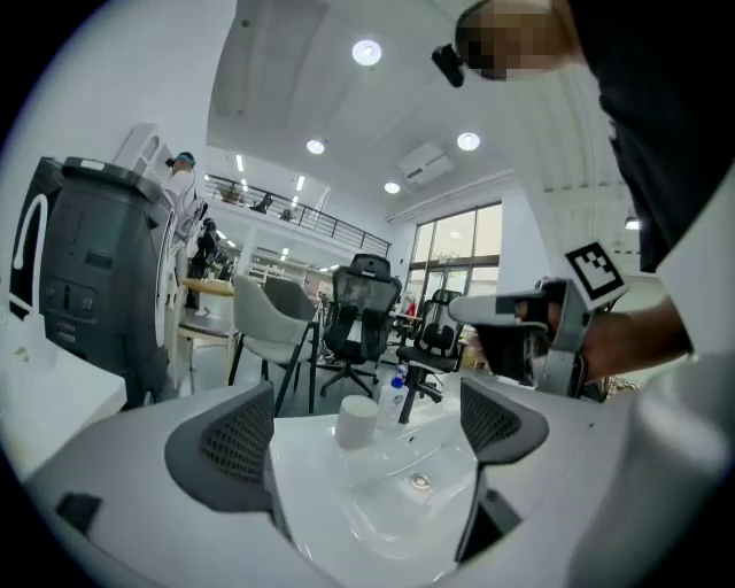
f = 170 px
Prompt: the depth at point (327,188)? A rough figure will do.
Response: 584 cm

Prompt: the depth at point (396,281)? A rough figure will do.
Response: 125 cm

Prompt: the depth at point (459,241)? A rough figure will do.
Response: 474 cm

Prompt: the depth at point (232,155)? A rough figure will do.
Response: 396 cm

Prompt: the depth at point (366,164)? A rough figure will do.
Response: 498 cm

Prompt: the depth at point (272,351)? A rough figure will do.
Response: 76 cm

